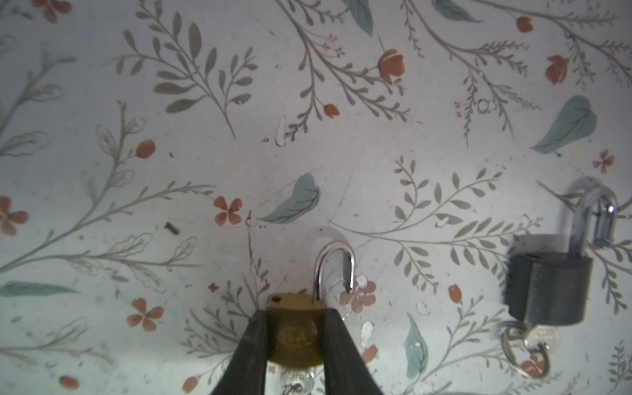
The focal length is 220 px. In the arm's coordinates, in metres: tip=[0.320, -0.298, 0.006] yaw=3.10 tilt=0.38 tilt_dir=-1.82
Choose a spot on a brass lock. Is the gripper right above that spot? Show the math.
Brass lock: pixel (295, 336)
Going straight down, the gripper lands at: (295, 323)
Offset right in the picture ≈ -0.001 m
Offset up in the picture ≈ 0.001 m
Picture right, in the arm's axes = (cos(yaw), sin(yaw)) = (cos(3.10), sin(3.10)) = (-0.999, 0.042)
Picture up, in the arm's axes = (-sin(yaw), cos(yaw)) = (-0.042, -0.999)
Move = offset right * picture right + offset up * picture up = -0.001 * (-0.999, 0.042) + 0.001 * (-0.042, -0.999) = (0.001, -0.001) m
Target = tip + move = (0.320, -0.298) + (0.001, -0.001) = (0.321, -0.299) m
Distance to move = sqrt(0.001^2 + (-0.001)^2) = 0.001 m
Lined up (within 0.02 m)? 0.001 < 0.02, so yes
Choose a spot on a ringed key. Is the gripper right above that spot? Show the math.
Ringed key: pixel (540, 338)
Going straight down, the gripper lands at: (295, 323)
Offset right in the picture ≈ 0.124 m
Offset up in the picture ≈ -0.017 m
Picture right, in the arm's axes = (cos(yaw), sin(yaw)) = (cos(3.10), sin(3.10)) = (-0.999, 0.042)
Picture up, in the arm's axes = (-sin(yaw), cos(yaw)) = (-0.042, -0.999)
Move = offset right * picture right + offset up * picture up = 0.124 * (-0.999, 0.042) + (-0.017) * (-0.042, -0.999) = (-0.123, 0.022) m
Target = tip + move = (0.320, -0.298) + (-0.123, 0.022) = (0.197, -0.276) m
Distance to move = sqrt((-0.123)^2 + 0.022^2) = 0.125 m
Lined up (within 0.02 m)? 0.125 >= 0.02, so no
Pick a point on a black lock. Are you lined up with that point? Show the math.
Black lock: pixel (550, 290)
Going straight down, the gripper lands at: (295, 323)
Offset right in the picture ≈ 0.111 m
Offset up in the picture ≈ 0.013 m
Picture right, in the arm's axes = (cos(yaw), sin(yaw)) = (cos(3.10), sin(3.10)) = (-0.999, 0.042)
Picture up, in the arm's axes = (-sin(yaw), cos(yaw)) = (-0.042, -0.999)
Move = offset right * picture right + offset up * picture up = 0.111 * (-0.999, 0.042) + 0.013 * (-0.042, -0.999) = (-0.111, -0.008) m
Target = tip + move = (0.320, -0.298) + (-0.111, -0.008) = (0.209, -0.306) m
Distance to move = sqrt((-0.111)^2 + (-0.008)^2) = 0.111 m
Lined up (within 0.02 m)? 0.111 >= 0.02, so no
